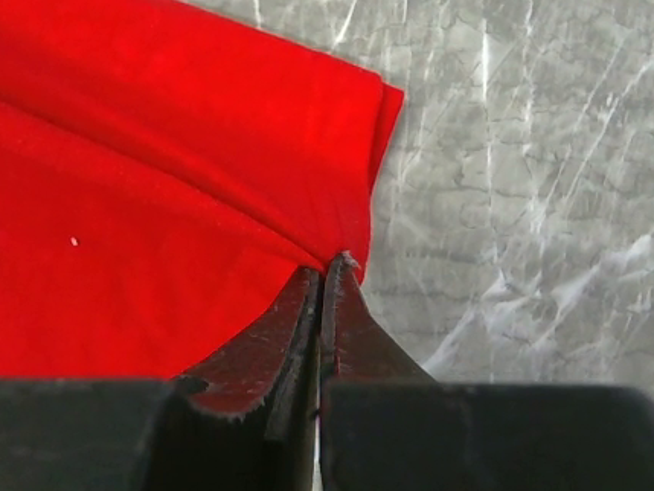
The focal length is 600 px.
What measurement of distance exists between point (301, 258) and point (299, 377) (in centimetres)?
9.1

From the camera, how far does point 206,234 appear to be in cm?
17.2

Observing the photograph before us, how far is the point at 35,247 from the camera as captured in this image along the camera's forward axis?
16.8cm

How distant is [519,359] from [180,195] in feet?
0.392

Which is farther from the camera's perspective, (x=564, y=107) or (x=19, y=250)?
(x=564, y=107)

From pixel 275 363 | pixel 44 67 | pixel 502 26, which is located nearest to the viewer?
pixel 275 363

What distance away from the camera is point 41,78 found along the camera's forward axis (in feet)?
0.529

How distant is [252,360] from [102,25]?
0.397ft

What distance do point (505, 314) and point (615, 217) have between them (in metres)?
0.051

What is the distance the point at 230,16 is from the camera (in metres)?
0.180

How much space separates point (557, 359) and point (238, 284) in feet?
0.355

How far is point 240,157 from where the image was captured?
0.559ft

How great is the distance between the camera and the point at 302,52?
0.580 feet

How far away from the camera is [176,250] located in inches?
6.78

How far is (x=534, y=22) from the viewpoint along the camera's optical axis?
193mm

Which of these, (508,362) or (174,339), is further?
(508,362)

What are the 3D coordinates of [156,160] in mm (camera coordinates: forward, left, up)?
(169, 48, 24)

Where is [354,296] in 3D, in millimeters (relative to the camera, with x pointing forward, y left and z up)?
(118, -5, -10)

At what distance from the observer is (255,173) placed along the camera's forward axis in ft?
0.562

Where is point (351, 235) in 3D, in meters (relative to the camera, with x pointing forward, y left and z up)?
(0.177, -0.007, 0.003)

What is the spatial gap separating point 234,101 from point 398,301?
7.9 cm

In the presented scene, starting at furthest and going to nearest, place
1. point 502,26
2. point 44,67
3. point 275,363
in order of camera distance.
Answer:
1. point 502,26
2. point 44,67
3. point 275,363

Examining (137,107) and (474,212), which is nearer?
(137,107)
